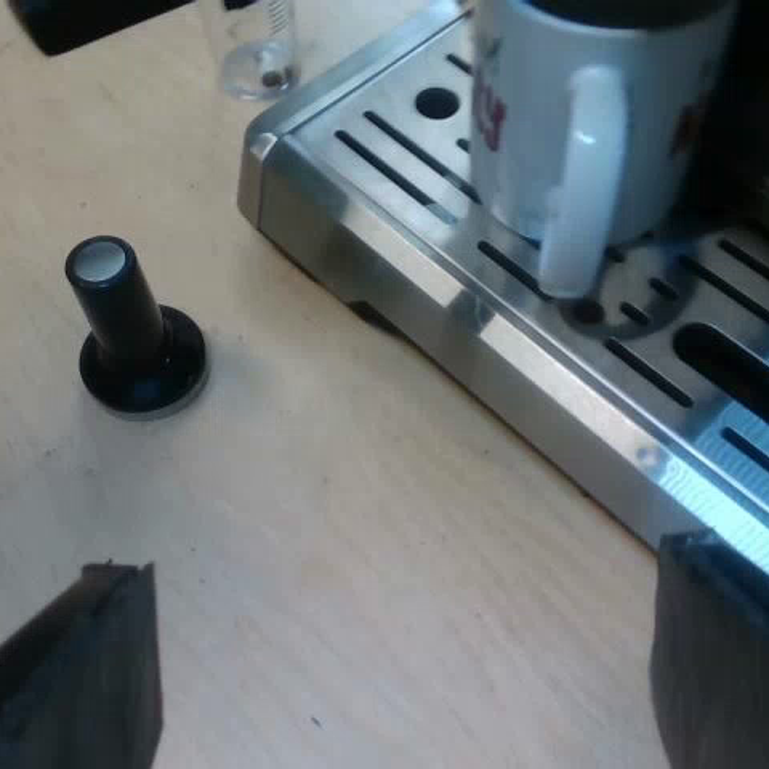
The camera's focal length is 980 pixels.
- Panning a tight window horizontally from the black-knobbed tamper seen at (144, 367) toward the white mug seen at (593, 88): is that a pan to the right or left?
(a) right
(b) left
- (a)
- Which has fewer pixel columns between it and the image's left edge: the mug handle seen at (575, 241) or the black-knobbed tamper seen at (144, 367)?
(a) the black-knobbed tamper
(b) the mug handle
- (a)
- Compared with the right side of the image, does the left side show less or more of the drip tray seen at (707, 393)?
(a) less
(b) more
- (a)
